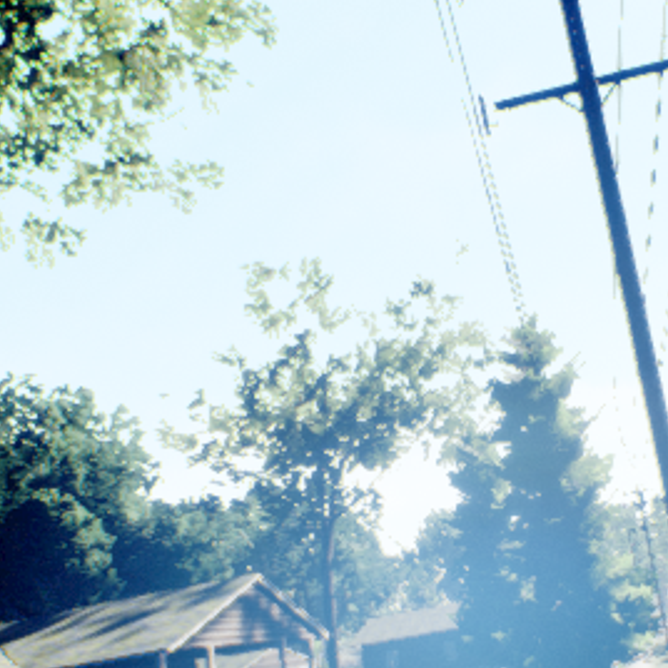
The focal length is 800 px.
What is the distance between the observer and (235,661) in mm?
63559

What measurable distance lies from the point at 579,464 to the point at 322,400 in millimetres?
13860

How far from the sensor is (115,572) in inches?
2173

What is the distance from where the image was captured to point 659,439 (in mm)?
7315

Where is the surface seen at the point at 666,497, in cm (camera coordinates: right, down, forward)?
(320, 154, 714)

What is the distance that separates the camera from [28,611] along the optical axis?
58.7 m

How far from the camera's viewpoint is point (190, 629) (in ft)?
73.2

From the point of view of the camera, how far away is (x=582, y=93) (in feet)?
29.1

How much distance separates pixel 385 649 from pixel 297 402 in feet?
116

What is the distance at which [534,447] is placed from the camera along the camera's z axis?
31.3m

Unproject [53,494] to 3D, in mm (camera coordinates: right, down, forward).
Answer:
(-17842, 11010, 56007)

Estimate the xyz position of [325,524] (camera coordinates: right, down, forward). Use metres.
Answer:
(-0.39, 9.61, 39.80)

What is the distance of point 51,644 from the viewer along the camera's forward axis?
2494cm

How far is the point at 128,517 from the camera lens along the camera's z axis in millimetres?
59315

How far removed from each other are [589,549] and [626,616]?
2987 millimetres
